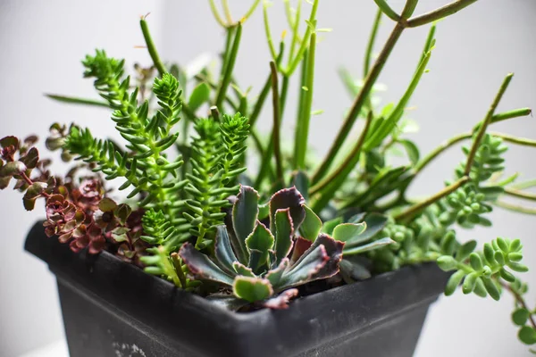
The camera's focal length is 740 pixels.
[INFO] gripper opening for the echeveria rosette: 8 centimetres.
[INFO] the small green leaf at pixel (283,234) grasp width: 1 centimetre.
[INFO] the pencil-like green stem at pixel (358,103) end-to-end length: 10 centimetres.
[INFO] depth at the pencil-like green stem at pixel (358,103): 43 centimetres.
